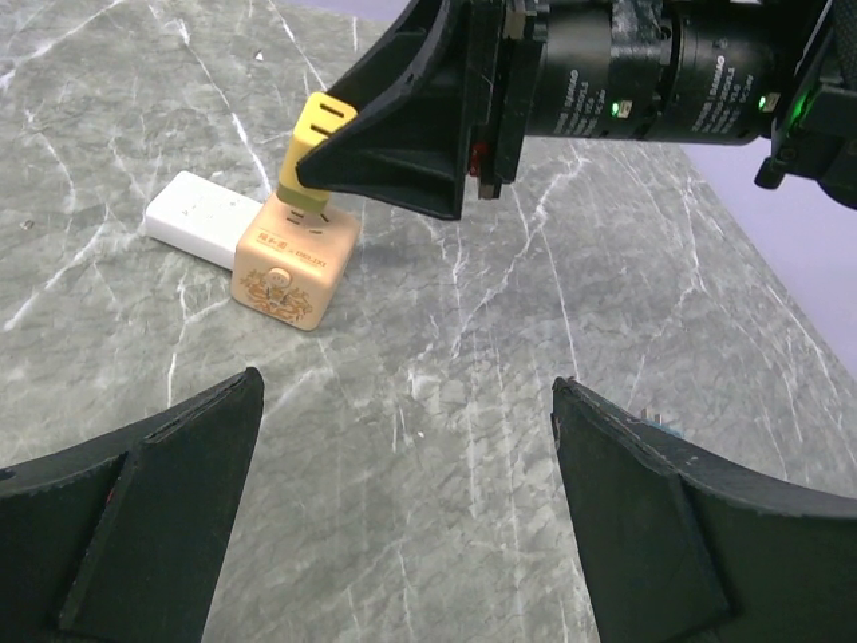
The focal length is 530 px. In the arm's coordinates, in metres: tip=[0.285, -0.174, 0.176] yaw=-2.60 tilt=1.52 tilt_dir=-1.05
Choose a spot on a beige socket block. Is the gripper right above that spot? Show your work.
Beige socket block: pixel (292, 253)
Going straight down, the gripper lands at: (279, 529)
Offset right in the image ≈ -0.030 m, after correcting for the viewing angle (in raw pixels, the point is right of the landing spot)
Offset up in the image ≈ 0.127 m
Image right, in the arm's axes = (cos(yaw), sin(yaw)) = (cos(-2.60), sin(-2.60)) = (-0.857, -0.516)
Image up, in the arm's axes = (-sin(yaw), cos(yaw)) = (0.516, -0.857)
Move = offset right × image right + offset up × image up = -0.030 × (-0.857, -0.516) + 0.127 × (0.516, -0.857) = (0.091, -0.093) m
Target = tip + move = (0.285, -0.174) + (0.091, -0.093) = (0.376, -0.267) m
Length of the move = √(0.091² + (-0.093)²) = 0.130 m
Lined up (within 0.02 m)? 0.130 ≥ 0.02, so no
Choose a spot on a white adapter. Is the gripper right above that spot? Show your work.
White adapter: pixel (197, 215)
Going straight down, the gripper lands at: (279, 529)
Offset right in the image ≈ -0.086 m
Offset up in the image ≈ 0.161 m
Image right, in the arm's axes = (cos(yaw), sin(yaw)) = (cos(-2.60), sin(-2.60)) = (-0.857, -0.516)
Image up, in the arm's axes = (-sin(yaw), cos(yaw)) = (0.516, -0.857)
Move = offset right × image right + offset up × image up = -0.086 × (-0.857, -0.516) + 0.161 × (0.516, -0.857) = (0.157, -0.094) m
Target = tip + move = (0.285, -0.174) + (0.157, -0.094) = (0.442, -0.268) m
Length of the move = √(0.157² + (-0.094)²) = 0.183 m
Lined up (within 0.02 m)? 0.183 ≥ 0.02, so no
